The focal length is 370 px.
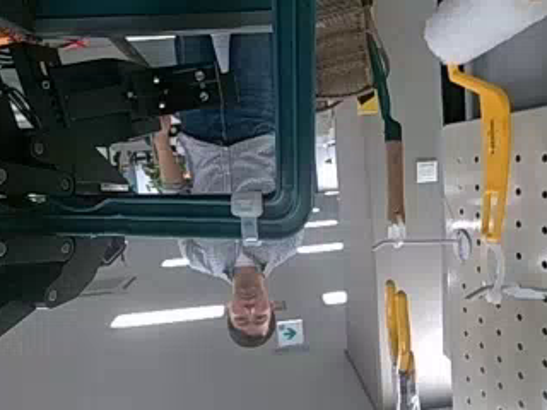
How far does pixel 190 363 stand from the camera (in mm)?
2998

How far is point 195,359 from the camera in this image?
302.1 centimetres

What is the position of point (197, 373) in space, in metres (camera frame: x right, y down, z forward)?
(-0.603, 1.339, 2.920)

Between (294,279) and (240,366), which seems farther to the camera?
(294,279)

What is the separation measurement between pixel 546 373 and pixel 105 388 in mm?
3288

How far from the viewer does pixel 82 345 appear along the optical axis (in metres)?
3.218

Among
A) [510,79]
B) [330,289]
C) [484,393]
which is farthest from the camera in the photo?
[330,289]

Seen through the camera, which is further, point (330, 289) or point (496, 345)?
point (330, 289)

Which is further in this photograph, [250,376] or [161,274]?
[161,274]

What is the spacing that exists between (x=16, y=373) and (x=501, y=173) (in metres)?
3.912

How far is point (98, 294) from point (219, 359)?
4.941 ft

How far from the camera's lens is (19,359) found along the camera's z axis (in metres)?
3.166

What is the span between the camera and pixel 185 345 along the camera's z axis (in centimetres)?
312.6

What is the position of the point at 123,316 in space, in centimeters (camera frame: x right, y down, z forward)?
(-138.7, 104.2, 342.9)

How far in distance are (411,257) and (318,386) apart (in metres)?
1.296

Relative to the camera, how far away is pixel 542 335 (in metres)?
0.304

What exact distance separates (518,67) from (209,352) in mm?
3126

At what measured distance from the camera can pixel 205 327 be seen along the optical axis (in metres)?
3.260

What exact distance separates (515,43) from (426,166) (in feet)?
6.116

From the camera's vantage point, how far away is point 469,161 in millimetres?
383

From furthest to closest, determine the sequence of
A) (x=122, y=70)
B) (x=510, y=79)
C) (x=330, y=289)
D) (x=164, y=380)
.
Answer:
(x=330, y=289)
(x=164, y=380)
(x=510, y=79)
(x=122, y=70)

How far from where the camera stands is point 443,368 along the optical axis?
214.2cm

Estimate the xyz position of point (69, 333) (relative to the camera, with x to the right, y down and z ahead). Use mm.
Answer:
(-1842, 1167, 3327)
